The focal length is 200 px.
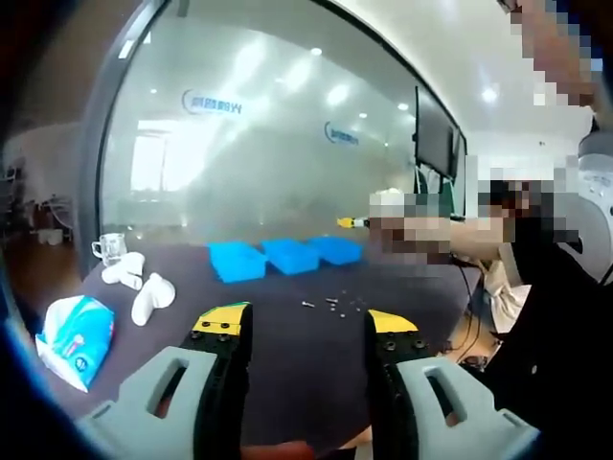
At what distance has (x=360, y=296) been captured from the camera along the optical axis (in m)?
0.418

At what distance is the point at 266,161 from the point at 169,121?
16.55 inches

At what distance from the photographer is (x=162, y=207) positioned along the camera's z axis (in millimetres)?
558

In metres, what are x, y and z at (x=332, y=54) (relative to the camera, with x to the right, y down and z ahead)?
(0.120, -0.932, 0.832)

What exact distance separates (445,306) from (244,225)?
713 millimetres

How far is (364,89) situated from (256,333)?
129.7cm

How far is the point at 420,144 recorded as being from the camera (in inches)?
29.22

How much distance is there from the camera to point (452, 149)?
1046 mm

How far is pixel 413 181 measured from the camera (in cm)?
149.1

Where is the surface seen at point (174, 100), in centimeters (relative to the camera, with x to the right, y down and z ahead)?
(-48.0, -43.1, 49.5)

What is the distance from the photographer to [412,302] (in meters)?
0.387

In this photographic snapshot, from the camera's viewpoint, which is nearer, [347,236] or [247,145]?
[247,145]

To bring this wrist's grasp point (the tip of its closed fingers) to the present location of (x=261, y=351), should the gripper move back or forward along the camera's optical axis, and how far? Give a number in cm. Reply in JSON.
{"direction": "forward", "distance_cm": 10.4}

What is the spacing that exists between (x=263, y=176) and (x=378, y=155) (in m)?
0.763

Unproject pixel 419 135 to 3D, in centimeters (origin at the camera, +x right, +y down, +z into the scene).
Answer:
(46.6, -37.6, 73.0)

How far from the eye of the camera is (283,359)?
0.715ft

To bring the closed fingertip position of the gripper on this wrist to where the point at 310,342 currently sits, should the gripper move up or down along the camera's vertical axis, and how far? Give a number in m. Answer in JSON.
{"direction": "down", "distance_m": 0.124}

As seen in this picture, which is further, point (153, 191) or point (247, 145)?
point (247, 145)

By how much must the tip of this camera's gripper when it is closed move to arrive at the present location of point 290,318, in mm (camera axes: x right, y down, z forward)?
(-32, 114, 195)

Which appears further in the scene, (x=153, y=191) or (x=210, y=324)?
(x=153, y=191)

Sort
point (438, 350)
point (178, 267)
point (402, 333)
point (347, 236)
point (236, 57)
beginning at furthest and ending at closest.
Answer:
point (347, 236) > point (236, 57) > point (178, 267) > point (438, 350) > point (402, 333)

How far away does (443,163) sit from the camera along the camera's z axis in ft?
3.129

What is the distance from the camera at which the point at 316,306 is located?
14.51 inches

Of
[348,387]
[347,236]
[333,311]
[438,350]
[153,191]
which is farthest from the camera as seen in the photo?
[347,236]

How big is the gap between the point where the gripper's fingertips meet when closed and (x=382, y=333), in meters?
0.057

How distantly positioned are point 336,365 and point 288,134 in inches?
32.06

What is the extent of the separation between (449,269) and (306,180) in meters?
0.700
